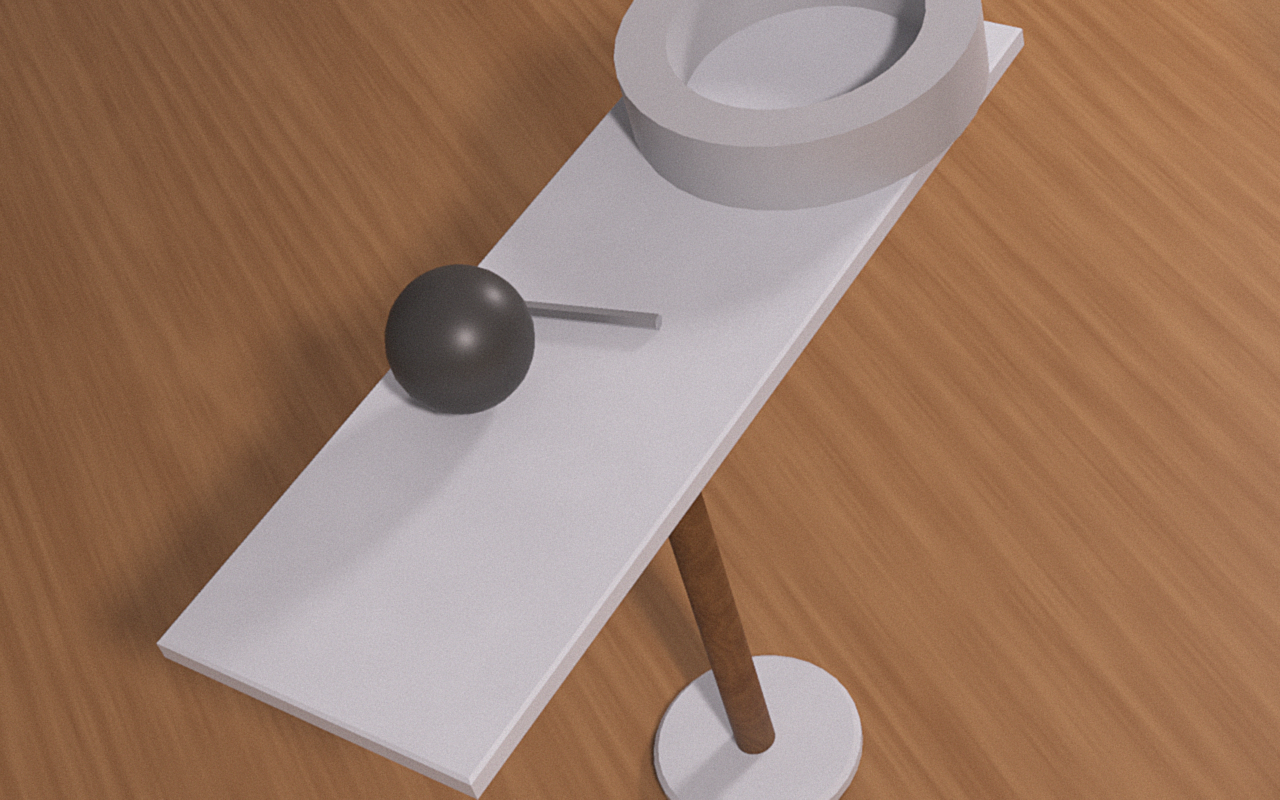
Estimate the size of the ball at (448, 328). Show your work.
Actual span ≈ 3.9 cm
Edge pixels: (406, 286), (512, 392)
Span in the image = √((512 - 406)² + (392 - 286)²) = 150 px
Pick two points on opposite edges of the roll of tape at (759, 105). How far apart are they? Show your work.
Actual span ≈ 10.0 cm
Edge pixels: (625, 105), (979, 105)
Span in the image = 979 - 625 = 354 px
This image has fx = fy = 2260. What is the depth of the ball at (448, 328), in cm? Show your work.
Depth = focal length × actual span / span in the image = 2260 × 3.9 / 150 = 58.8 cm
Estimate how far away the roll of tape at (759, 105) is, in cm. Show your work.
Depth = focal length × actual span / span in the image = 2260 × 10.0 / 354 = 63.8 cm
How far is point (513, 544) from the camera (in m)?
0.571
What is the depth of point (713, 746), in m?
0.769
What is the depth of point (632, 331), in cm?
61.4
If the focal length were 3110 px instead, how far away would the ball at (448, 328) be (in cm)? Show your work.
Depth = focal length × actual span / span in the image = 3110 × 3.9 / 150 = 80.9 cm
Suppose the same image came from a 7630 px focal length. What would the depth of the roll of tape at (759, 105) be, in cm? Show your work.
Depth = focal length × actual span / span in the image = 7630 × 10.0 / 354 = 215.5 cm
